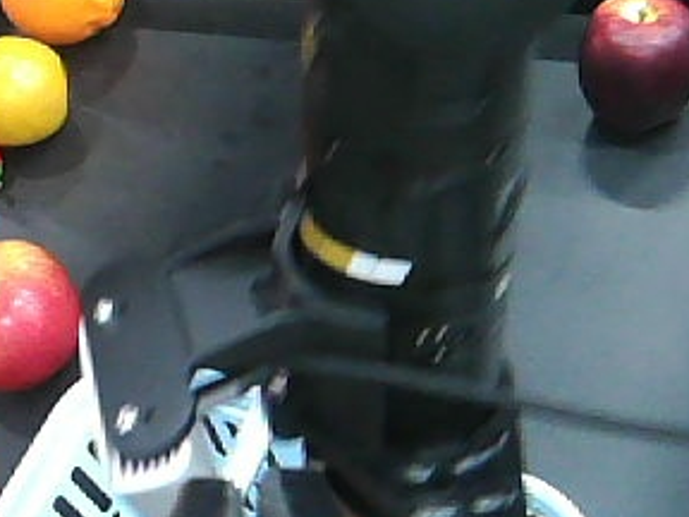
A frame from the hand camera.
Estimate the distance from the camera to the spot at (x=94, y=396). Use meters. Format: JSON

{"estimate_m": 0.312}

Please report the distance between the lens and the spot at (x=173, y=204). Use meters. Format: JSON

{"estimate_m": 0.837}

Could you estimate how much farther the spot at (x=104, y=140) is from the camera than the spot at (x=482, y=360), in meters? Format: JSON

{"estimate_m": 0.555}

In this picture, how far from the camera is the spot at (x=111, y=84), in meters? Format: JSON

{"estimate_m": 0.923}

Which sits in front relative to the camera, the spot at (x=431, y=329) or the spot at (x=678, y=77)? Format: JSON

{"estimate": "spot at (x=431, y=329)"}

